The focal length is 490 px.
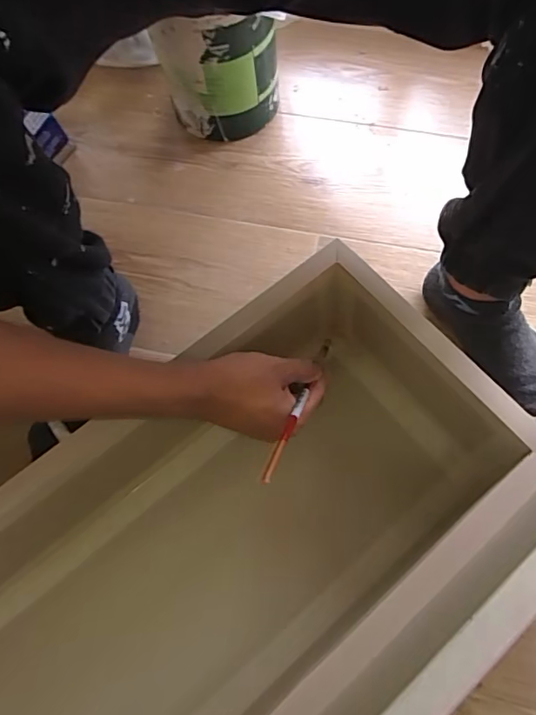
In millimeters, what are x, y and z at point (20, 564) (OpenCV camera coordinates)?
(-240, 199, 516)

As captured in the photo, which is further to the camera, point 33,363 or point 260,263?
point 260,263

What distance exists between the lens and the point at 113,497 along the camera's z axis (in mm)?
522

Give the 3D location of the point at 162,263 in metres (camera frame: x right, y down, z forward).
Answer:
(-0.140, -0.128, 0.656)

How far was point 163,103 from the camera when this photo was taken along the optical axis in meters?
0.734

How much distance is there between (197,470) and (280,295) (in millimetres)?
215

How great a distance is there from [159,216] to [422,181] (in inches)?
14.90

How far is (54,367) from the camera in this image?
0.317 m

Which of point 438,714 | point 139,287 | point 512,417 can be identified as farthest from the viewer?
point 139,287

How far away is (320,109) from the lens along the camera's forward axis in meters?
0.738

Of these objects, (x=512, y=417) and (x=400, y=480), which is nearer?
(x=512, y=417)

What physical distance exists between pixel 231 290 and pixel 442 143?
0.367 meters

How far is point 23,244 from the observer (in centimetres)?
34.6

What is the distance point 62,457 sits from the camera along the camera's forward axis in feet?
1.407

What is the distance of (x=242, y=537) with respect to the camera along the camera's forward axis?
515 mm

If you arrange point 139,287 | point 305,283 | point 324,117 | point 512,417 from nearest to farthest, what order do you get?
point 512,417 → point 305,283 → point 139,287 → point 324,117

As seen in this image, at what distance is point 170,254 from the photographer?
0.662m

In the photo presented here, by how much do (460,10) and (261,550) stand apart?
495 mm

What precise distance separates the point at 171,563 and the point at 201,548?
0.032 metres

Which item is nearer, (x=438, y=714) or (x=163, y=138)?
(x=438, y=714)

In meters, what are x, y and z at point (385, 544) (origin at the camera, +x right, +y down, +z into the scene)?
(0.120, 0.187, 0.503)

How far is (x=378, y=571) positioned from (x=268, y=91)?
24.73 inches

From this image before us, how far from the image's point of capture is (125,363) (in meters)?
0.346
